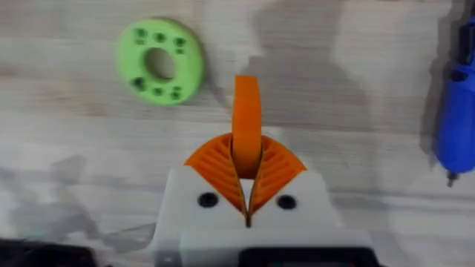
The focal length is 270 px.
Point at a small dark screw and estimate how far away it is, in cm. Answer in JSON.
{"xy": [287, 205], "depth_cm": 13.1}
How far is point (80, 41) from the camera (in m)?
0.30
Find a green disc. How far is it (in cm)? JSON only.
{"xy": [152, 33], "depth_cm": 26.6}
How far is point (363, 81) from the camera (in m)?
0.29
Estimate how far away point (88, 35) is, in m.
0.29
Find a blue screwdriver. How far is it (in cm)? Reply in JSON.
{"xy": [456, 138], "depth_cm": 26.9}
